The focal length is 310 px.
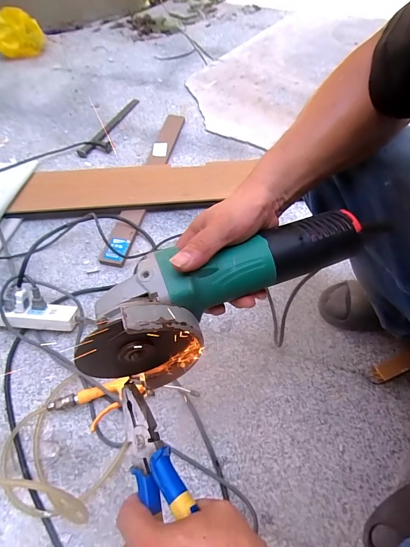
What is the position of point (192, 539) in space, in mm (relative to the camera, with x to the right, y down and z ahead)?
(-8, 173, 202)

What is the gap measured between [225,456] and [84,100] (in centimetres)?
126.7

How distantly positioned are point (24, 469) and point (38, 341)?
0.238 m

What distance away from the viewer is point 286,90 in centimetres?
116.0

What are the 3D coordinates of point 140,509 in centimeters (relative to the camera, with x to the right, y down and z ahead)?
(-4.9, 18.1, 23.9)

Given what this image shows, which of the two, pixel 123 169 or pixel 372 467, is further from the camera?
pixel 123 169

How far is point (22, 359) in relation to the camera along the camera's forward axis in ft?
2.209

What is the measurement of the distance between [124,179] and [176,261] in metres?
0.683

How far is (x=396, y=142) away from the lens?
0.394 m

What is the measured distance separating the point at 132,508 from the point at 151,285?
17.3 centimetres

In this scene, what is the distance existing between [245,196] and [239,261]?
64mm

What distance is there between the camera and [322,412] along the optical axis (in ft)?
1.945

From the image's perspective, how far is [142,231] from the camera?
817 millimetres

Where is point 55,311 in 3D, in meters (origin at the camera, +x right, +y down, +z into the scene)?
(-0.326, 0.081, 0.684)

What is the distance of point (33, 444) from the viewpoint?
0.597 metres

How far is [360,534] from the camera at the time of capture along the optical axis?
0.494 meters

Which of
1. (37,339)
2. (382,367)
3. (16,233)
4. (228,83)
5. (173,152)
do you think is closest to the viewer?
(382,367)

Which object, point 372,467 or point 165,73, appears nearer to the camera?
point 372,467

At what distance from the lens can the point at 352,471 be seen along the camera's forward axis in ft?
1.771

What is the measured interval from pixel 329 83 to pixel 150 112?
0.951 metres

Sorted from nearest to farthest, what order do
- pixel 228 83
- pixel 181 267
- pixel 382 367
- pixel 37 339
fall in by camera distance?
pixel 181 267 < pixel 382 367 < pixel 37 339 < pixel 228 83

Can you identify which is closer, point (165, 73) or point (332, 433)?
point (332, 433)

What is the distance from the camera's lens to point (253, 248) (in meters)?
0.298
